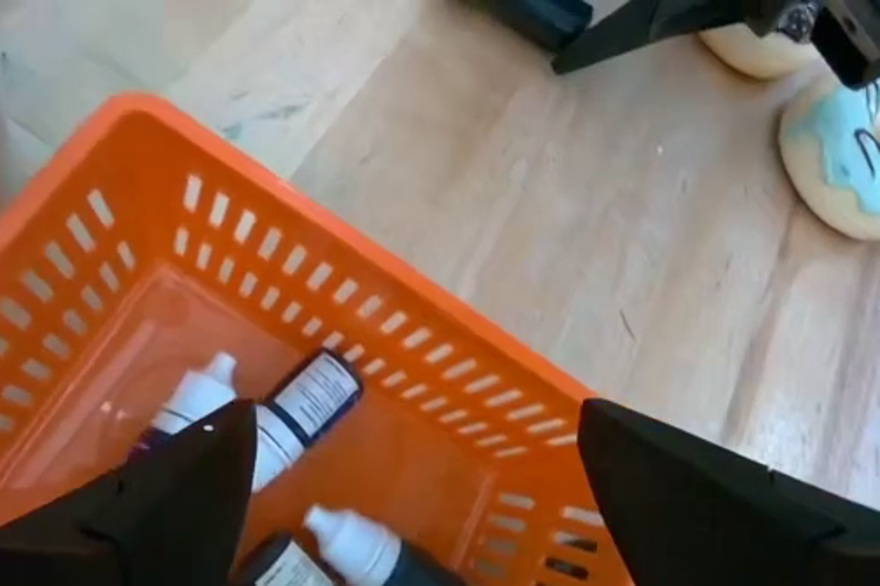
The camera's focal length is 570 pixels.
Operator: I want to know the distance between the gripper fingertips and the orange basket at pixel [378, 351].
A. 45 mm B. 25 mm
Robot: A
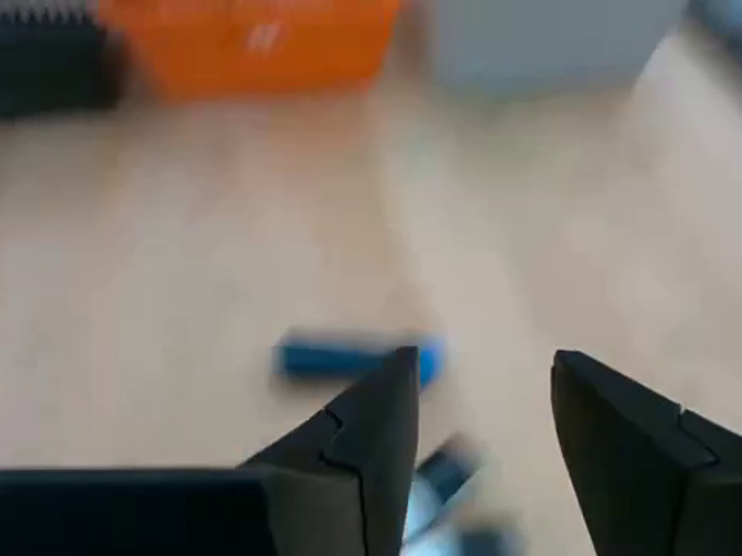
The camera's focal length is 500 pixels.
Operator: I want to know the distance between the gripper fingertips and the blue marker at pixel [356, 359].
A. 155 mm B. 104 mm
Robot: B
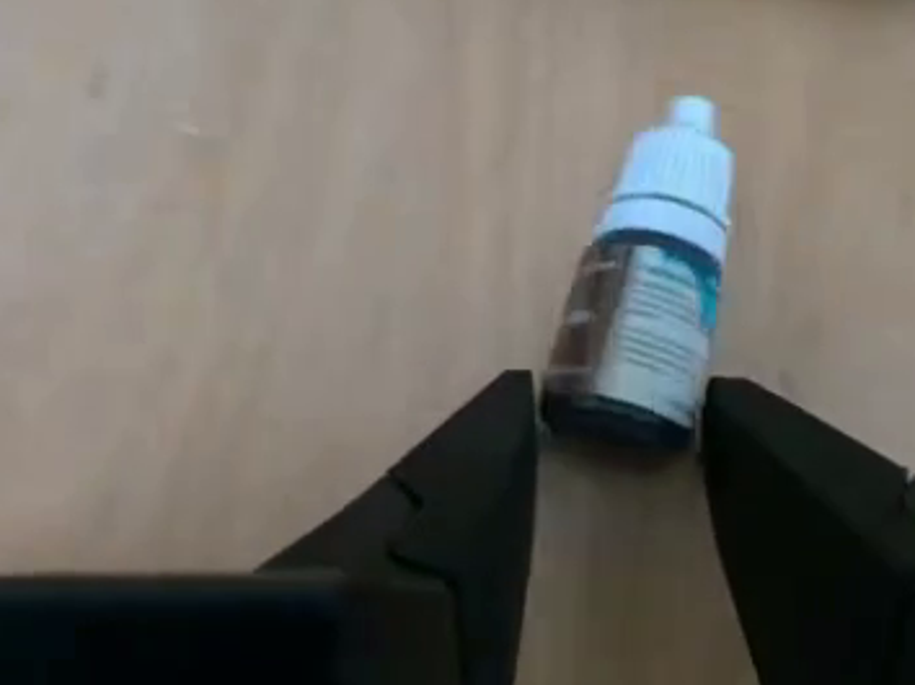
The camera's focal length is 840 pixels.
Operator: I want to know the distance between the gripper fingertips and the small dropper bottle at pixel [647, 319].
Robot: 16 mm
